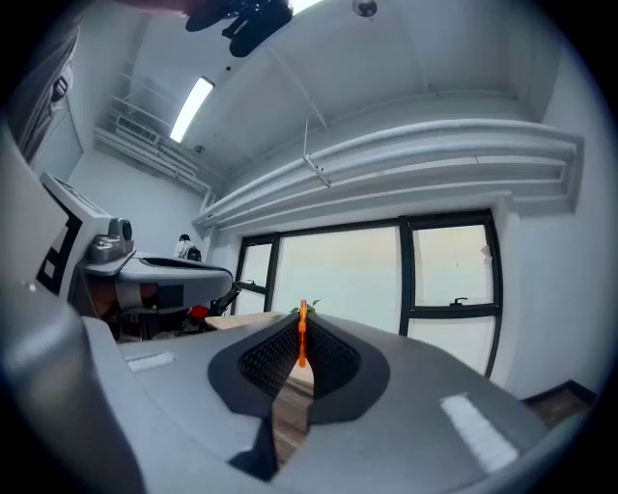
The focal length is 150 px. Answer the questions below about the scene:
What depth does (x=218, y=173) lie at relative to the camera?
2.711 m

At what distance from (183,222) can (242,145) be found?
1.877m

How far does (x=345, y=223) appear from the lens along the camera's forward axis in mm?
1571

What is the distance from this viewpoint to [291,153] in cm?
185.1

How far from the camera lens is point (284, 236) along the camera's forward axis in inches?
81.37

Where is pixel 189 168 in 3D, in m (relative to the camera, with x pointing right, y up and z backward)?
(-2.314, 1.495, -2.173)

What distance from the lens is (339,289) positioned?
1473mm

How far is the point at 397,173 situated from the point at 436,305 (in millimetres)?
1147

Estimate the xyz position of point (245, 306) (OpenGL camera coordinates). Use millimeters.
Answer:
(-1020, -993, -2153)

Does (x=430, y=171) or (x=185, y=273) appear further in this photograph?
(x=430, y=171)

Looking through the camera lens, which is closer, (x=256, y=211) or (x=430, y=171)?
(x=430, y=171)

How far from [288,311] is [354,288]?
35.52 inches

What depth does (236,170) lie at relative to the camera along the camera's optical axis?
2677 millimetres

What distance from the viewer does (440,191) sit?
34.12 inches

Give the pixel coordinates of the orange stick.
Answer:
[302, 333]

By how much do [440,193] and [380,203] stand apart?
0.493m

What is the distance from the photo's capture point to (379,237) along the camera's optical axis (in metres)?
1.386

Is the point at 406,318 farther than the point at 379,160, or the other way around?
the point at 406,318
